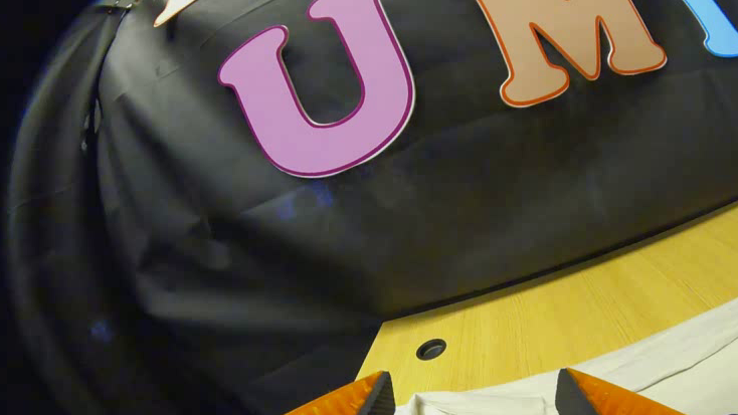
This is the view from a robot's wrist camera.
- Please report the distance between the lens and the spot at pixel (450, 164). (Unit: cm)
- It's 44.8 cm away.
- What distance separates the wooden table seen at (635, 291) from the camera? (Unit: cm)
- It's roughly 31.3 cm from the lens.
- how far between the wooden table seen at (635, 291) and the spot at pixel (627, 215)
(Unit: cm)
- That's roughly 16.3 cm.
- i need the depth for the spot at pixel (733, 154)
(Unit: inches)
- Its depth is about 11.2 in.
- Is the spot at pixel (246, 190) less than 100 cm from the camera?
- Yes
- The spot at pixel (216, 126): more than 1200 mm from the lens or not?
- No
